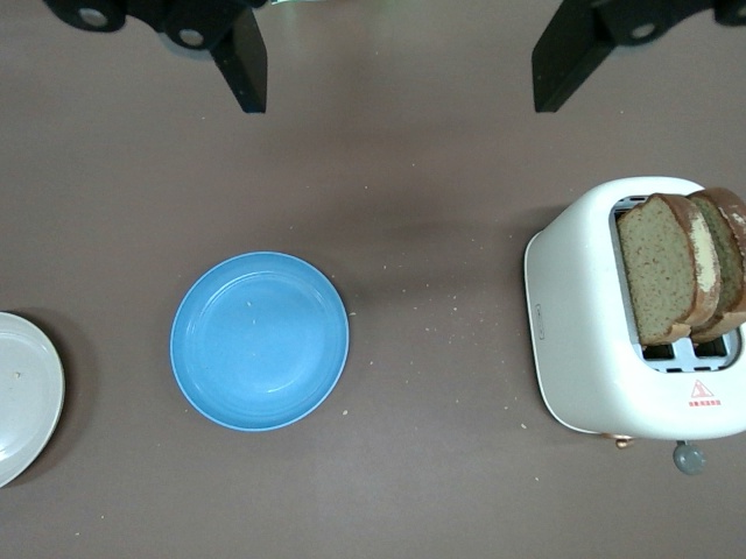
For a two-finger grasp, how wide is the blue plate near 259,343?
approximately 7.9 inches
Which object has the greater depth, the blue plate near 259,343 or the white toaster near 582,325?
the blue plate
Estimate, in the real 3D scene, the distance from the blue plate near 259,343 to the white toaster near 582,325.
approximately 13.2 inches
